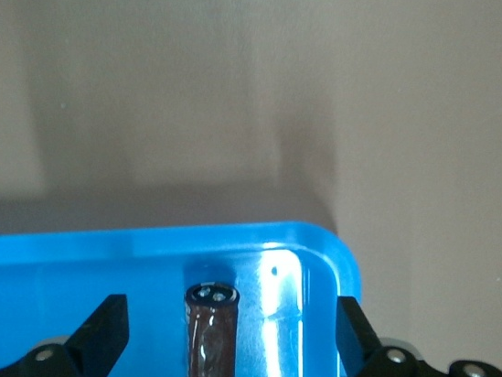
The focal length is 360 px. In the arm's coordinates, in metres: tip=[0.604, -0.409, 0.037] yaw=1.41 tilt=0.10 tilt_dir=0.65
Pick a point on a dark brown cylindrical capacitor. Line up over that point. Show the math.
Dark brown cylindrical capacitor: at (211, 301)
Spot straight below the gripper: (231, 289)
Error right in the picture ≈ -0.011 m
Error up in the picture ≈ -0.004 m
Picture right, in the arm's axes = (cos(yaw), sin(yaw)) = (cos(1.41), sin(1.41)) = (0.160, 0.987)
Picture up, in the arm's axes = (-sin(yaw), cos(yaw)) = (-0.987, 0.160)
Move = error right × picture right + error up × picture up = -0.011 × (0.160, 0.987) + (-0.004) × (-0.987, 0.160) = (0.002, -0.011) m
Goal = tip + move = (0.604, -0.409) + (0.002, -0.011) = (0.606, -0.420) m
Distance to move = √(0.002² + (-0.011)²) = 0.011 m
Lined up to begin with (within 0.02 m)? 0.011 < 0.02, so yes
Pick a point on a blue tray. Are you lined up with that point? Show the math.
Blue tray: at (28, 287)
Spot straight below the gripper: (231, 289)
Error right in the picture ≈ -0.114 m
Error up in the picture ≈ 0.000 m
Picture right, in the arm's axes = (cos(yaw), sin(yaw)) = (cos(1.41), sin(1.41)) = (0.160, 0.987)
Picture up, in the arm's axes = (-sin(yaw), cos(yaw)) = (-0.987, 0.160)
Move = error right × picture right + error up × picture up = -0.114 × (0.160, 0.987) + 0.000 × (-0.987, 0.160) = (-0.018, -0.113) m
Goal = tip + move = (0.604, -0.409) + (-0.018, -0.113) = (0.586, -0.522) m
Distance to move = √((-0.018)² + (-0.113)²) = 0.114 m
Lined up (within 0.02 m)? 0.114 ≥ 0.02, so no
